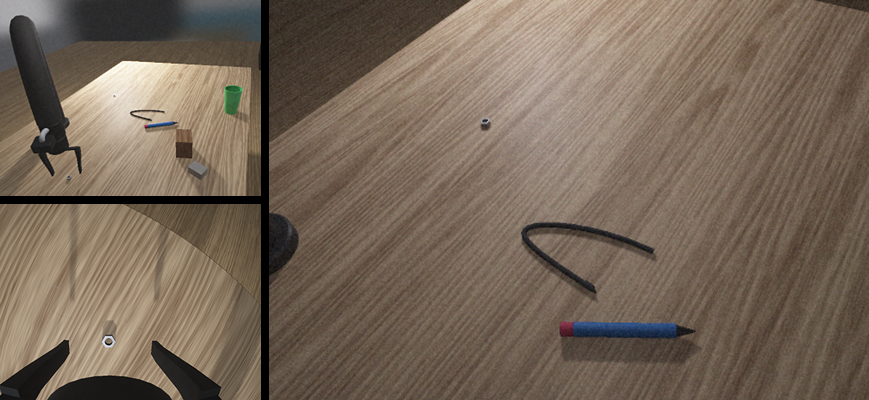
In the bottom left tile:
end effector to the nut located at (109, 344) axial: 18 millimetres
